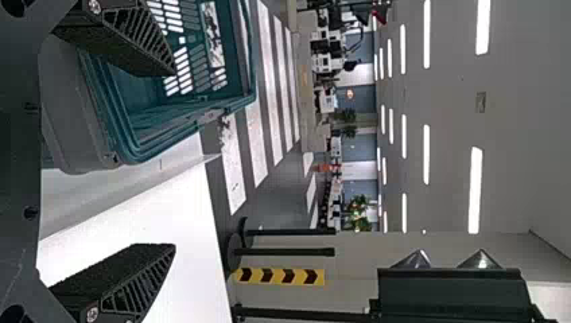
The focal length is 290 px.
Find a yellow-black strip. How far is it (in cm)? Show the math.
Location: (260, 276)
Edge pixels: (234, 275), (323, 278)
Size in the image = sqrt((323 - 234)**2 + (278 - 275)**2) = 89 px
True size ~ 76.7 cm
Depth = focal length * true size / size in the image = 290 * 76.7 / 89 = 249.9 cm
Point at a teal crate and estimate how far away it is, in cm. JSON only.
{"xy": [198, 26], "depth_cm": 41.8}
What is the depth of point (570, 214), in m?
2.241
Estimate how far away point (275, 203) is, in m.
4.130
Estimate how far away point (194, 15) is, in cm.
41.5
